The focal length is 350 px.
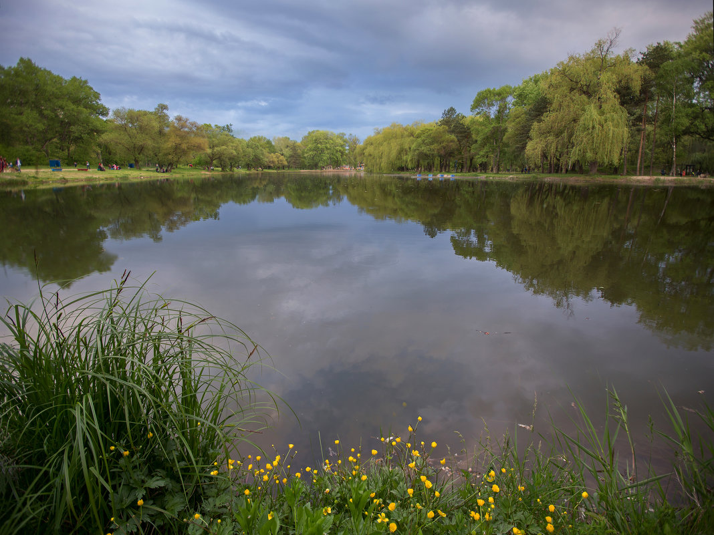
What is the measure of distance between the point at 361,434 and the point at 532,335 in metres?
3.07

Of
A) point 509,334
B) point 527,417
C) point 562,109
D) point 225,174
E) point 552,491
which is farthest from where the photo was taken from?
point 225,174

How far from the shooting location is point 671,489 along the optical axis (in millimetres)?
2561

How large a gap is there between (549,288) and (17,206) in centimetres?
2118

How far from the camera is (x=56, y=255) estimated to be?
8.27 metres

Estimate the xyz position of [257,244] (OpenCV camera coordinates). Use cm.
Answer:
(-295, -67, 1045)

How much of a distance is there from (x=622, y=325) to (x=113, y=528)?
616 cm

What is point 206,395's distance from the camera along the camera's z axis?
3760 millimetres

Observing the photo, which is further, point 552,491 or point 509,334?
point 509,334

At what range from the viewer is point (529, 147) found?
34.2 meters

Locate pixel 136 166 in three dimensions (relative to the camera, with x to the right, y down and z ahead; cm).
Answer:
(-3249, -1489, 5228)

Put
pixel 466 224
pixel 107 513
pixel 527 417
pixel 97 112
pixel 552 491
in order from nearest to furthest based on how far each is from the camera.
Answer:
1. pixel 107 513
2. pixel 552 491
3. pixel 527 417
4. pixel 466 224
5. pixel 97 112

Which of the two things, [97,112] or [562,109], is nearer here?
[562,109]

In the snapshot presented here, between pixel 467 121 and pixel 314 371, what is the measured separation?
211 feet

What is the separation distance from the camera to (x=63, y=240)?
9867 mm

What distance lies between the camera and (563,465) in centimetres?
277

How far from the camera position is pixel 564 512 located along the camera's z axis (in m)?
1.91

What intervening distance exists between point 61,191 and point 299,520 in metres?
29.8

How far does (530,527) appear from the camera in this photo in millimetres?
1866

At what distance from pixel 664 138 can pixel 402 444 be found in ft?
156

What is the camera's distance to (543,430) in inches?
126

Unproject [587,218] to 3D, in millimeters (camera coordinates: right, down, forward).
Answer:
(9188, -1941, 14102)

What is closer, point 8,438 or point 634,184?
point 8,438
